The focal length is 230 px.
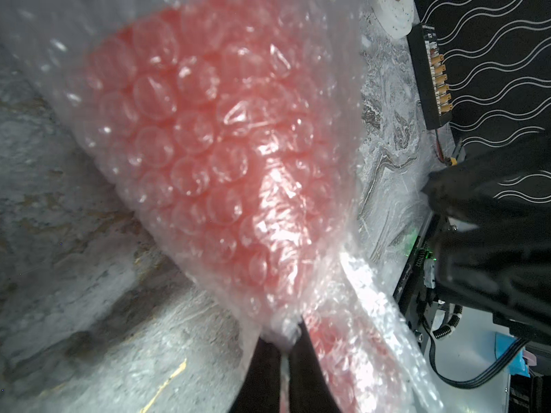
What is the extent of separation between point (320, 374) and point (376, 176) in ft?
0.734

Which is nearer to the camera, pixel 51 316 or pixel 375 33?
pixel 51 316

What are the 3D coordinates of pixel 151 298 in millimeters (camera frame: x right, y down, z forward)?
(-63, 44, 124)

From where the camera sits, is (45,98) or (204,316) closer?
(45,98)

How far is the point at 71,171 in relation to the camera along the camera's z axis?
107 millimetres

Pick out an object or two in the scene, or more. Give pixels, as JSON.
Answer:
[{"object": "bubble wrap", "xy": [211, 143]}]

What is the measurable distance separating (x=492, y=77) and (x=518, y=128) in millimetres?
98

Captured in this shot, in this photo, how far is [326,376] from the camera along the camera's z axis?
0.124m

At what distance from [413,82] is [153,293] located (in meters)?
0.395

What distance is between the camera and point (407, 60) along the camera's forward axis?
1.030ft

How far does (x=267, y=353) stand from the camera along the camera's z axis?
0.073 meters

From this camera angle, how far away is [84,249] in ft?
0.357

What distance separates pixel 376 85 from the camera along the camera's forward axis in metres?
0.257

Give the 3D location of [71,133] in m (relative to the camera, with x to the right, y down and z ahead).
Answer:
(-0.089, -0.030, 0.106)

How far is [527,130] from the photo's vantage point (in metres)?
0.375

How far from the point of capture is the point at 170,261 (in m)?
0.129

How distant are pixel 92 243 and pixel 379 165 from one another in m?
0.254

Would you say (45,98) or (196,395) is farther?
(196,395)
